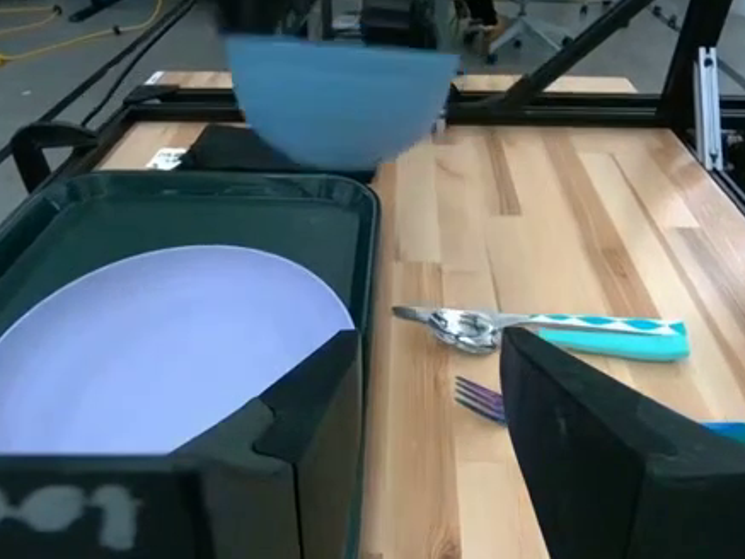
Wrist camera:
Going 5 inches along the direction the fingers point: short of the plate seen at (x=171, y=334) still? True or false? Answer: true
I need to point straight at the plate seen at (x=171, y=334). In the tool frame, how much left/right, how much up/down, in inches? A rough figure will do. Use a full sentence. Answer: It's 7 inches left and 6 inches down in the gripper's frame.
